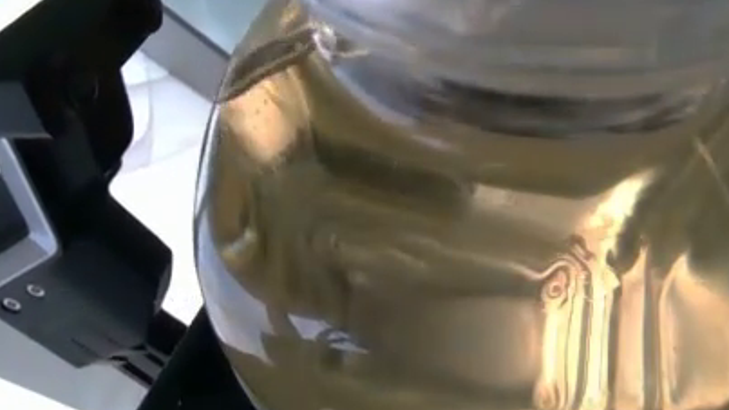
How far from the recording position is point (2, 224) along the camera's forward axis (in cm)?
26.8

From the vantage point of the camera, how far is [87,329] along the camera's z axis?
0.296 meters

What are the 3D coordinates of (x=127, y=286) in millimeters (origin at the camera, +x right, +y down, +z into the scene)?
(-114, 40, 283)

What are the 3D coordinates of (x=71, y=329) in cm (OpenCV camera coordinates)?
(-14.8, 6.3, 29.7)

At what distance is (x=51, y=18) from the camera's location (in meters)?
0.215

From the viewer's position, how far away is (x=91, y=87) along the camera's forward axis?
0.720ft

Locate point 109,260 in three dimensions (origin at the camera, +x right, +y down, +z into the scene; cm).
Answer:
(-11.8, 2.6, 27.3)

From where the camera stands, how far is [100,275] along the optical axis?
0.275 meters

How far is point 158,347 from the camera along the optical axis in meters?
0.313

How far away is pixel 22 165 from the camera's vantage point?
9.01 inches

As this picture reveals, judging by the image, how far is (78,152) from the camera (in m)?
0.238

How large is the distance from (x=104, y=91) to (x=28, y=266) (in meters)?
0.093

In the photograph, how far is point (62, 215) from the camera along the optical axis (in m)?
0.253
